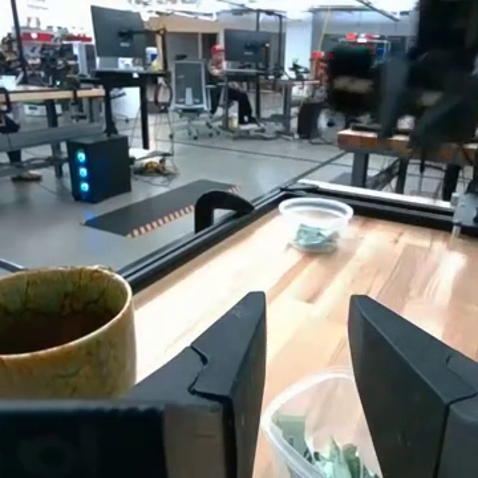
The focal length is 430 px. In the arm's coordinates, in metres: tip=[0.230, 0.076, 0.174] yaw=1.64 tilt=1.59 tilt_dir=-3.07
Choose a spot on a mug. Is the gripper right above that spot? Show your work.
Mug: at (36, 331)
Where the gripper would land: below the picture
Offset right in the picture ≈ -0.161 m
Offset up in the picture ≈ 0.145 m
Picture right, in the arm's axes = (cos(yaw), sin(yaw)) = (cos(1.64), sin(1.64)) = (-0.069, 0.998)
Picture up, in the arm's axes = (-sin(yaw), cos(yaw)) = (-0.998, -0.069)
Move = offset right × picture right + offset up × picture up = -0.161 × (-0.069, 0.998) + 0.145 × (-0.998, -0.069) = (-0.134, -0.171) m
New position = tip + move = (0.230, 0.076) + (-0.134, -0.171) = (0.096, -0.095) m
Distance to move = √((-0.134)² + (-0.171)²) = 0.217 m
Lined up (within 0.02 m)? 0.217 ≥ 0.02, so no
